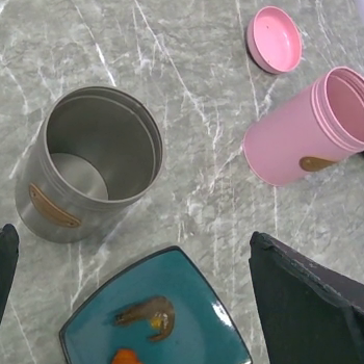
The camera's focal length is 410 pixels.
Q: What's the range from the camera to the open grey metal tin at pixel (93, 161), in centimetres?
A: Approx. 47 centimeters.
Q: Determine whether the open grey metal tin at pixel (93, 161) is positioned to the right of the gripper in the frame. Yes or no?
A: No.
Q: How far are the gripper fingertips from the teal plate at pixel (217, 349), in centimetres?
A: Approx. 37 centimeters.
